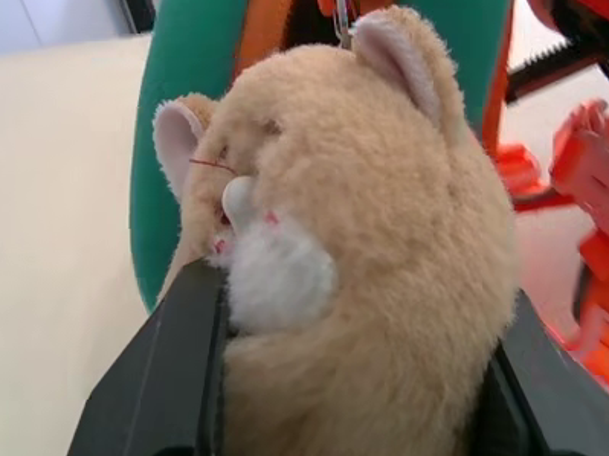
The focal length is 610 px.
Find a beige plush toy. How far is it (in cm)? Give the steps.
Position in the image: (365, 275)
Edges: (234, 334), (514, 239)
Size in pixels = sqrt((514 - 234)^2 + (334 - 239)^2) = 296 px
Physical size: about 3.5 cm
Distance = focal length * physical size / size in pixels = 610 * 3.5 / 296 = 7.2 cm
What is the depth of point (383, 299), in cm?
6.6
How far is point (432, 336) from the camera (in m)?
0.07
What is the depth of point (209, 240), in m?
0.08
